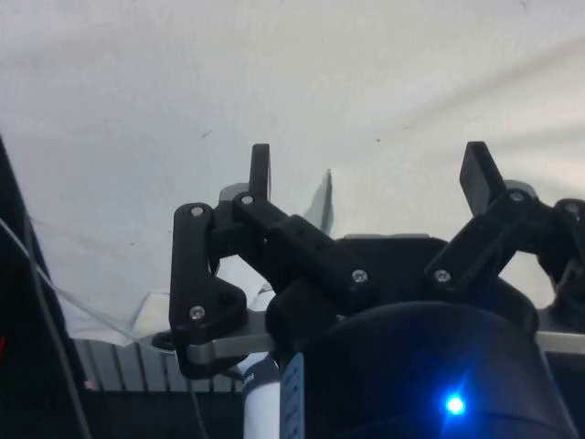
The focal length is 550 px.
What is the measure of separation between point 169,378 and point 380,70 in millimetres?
689

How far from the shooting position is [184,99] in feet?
1.954

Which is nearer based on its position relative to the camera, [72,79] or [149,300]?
[72,79]

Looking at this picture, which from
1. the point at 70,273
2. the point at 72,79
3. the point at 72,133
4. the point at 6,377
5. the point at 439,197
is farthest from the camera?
the point at 6,377

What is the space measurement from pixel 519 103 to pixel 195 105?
0.351 metres

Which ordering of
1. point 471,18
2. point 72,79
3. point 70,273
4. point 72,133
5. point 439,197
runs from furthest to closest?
point 70,273, point 439,197, point 72,133, point 72,79, point 471,18

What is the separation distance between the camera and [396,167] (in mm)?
667

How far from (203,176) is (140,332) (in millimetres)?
366

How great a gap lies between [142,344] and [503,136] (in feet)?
2.144

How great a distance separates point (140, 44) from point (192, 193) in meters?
0.198

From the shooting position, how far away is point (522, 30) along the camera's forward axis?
0.548 metres

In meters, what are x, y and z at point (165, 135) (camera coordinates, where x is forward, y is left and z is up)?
(0.629, 0.145, 0.105)

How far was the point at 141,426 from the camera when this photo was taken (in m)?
1.108

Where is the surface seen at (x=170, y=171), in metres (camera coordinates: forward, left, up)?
(0.666, 0.149, 0.069)

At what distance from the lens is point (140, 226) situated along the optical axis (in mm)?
734

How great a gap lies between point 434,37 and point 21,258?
0.605 metres

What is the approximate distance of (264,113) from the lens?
2.004ft

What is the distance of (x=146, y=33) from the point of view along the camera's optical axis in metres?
0.543

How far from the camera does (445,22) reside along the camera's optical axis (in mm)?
541

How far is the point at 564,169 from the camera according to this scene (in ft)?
2.212

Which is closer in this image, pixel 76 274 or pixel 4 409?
pixel 76 274

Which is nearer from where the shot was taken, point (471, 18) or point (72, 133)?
point (471, 18)

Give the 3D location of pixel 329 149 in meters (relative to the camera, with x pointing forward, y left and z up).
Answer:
(0.647, -0.040, 0.093)
